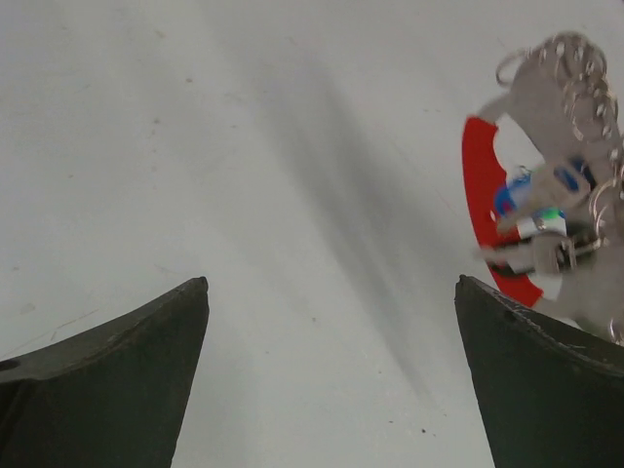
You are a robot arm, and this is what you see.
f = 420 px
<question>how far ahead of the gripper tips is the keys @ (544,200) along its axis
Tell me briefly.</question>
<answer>Looks like 2.6 inches.</answer>
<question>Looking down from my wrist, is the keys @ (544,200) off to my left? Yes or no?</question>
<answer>no</answer>
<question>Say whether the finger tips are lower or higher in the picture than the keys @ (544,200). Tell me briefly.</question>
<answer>The finger tips are lower in the picture.</answer>
